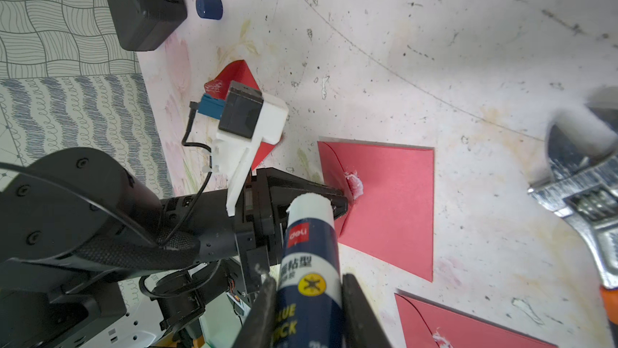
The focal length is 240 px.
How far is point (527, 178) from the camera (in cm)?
14.7
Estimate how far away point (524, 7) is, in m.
0.130
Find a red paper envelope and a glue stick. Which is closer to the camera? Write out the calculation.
Red paper envelope: pixel (452, 343), depth ~ 20.7 cm
Glue stick: pixel (307, 331), depth ~ 6.8 cm
Comparison: 6.8 < 20.7
Answer: glue stick
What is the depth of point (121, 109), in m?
0.635
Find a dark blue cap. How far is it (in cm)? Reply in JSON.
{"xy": [209, 5], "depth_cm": 30.5}
